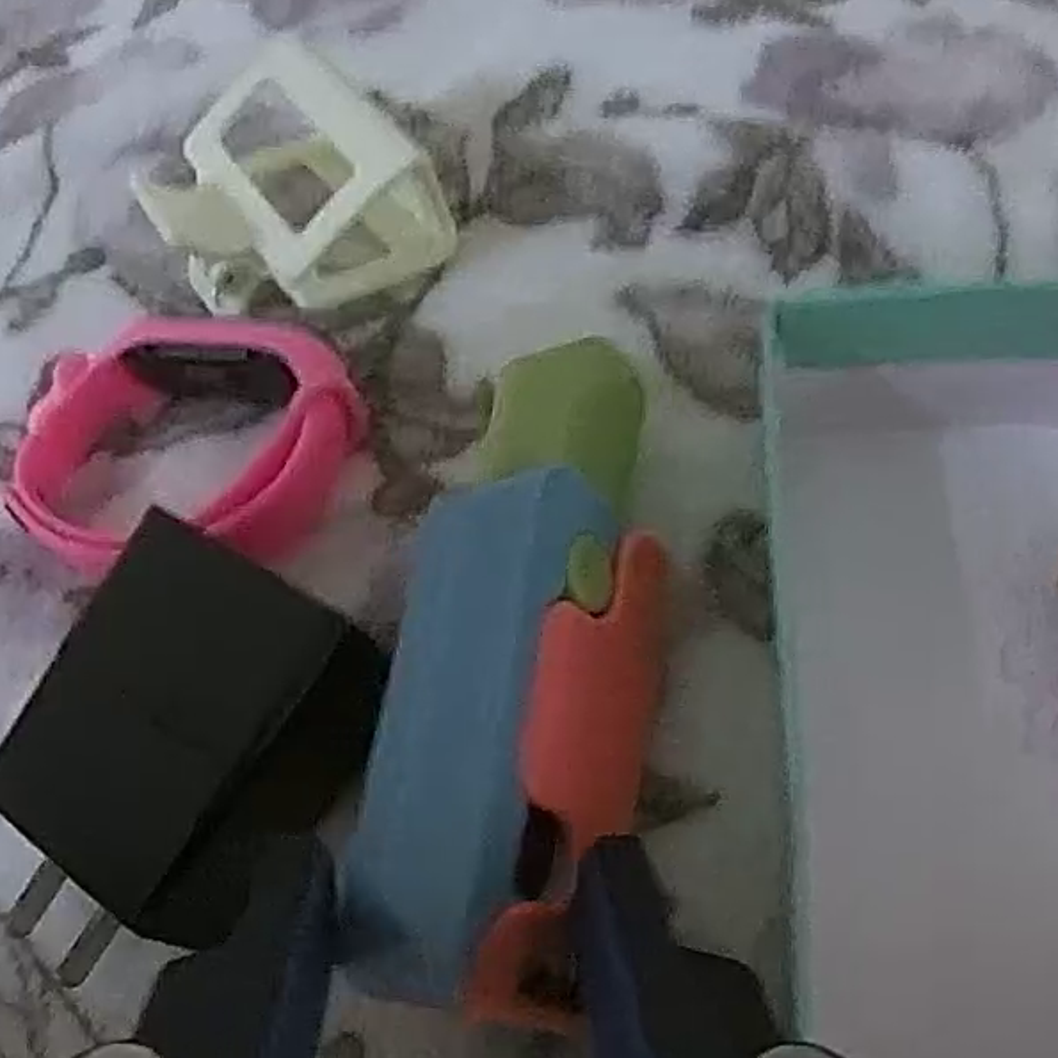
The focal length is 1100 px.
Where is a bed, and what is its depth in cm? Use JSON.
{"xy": [870, 70], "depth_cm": 20.4}
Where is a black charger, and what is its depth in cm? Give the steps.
Position in the image: (185, 731)
Edges: (89, 898), (289, 583)
Apparent size = √((289 - 89)² + (898 - 583)²) = 373 px
Physical size ≈ 5.0 cm
Depth = focal length × physical size / apparent size = 1100 × 5.0 / 373 = 14.7 cm
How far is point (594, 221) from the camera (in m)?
0.199
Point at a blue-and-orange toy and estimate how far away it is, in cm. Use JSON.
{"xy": [514, 731], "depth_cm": 12.2}
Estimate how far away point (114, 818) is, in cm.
13.8
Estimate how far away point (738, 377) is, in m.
0.177
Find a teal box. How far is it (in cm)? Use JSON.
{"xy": [790, 678], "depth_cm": 12.3}
